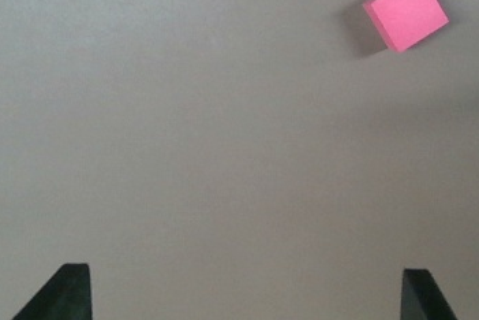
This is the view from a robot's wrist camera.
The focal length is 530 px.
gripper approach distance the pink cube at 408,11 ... 38.2 cm
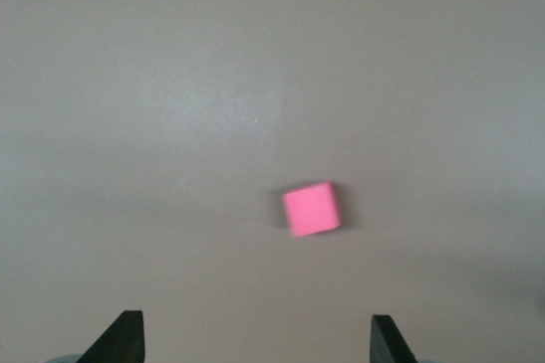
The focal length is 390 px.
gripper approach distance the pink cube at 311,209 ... 34.1 cm
